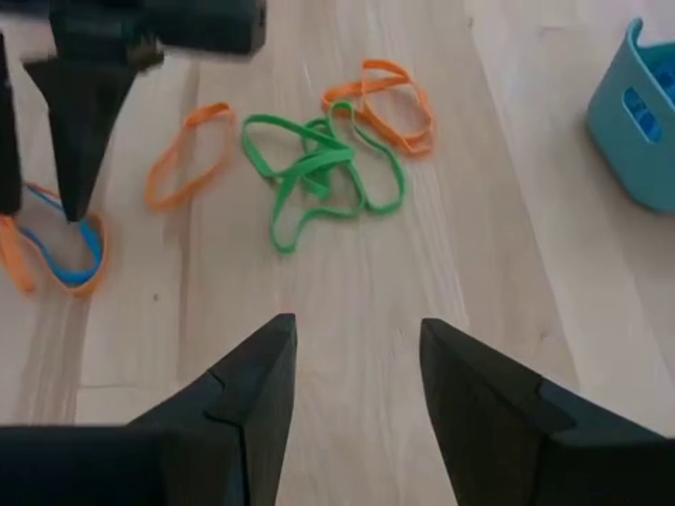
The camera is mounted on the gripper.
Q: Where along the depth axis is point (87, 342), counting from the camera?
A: Close to 21.0 centimetres.
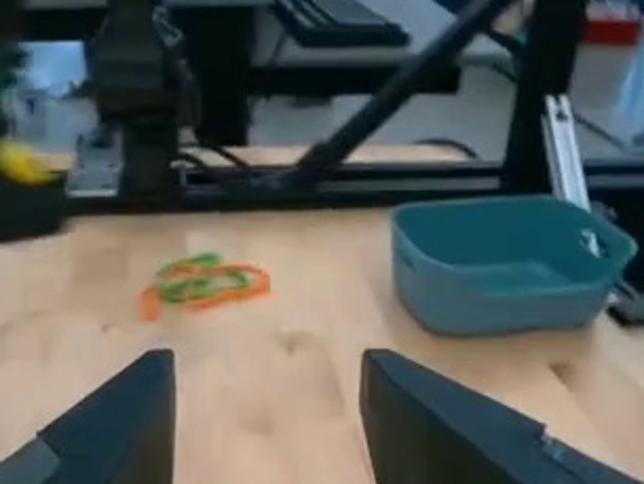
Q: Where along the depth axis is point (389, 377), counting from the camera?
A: Close to 9.7 centimetres.
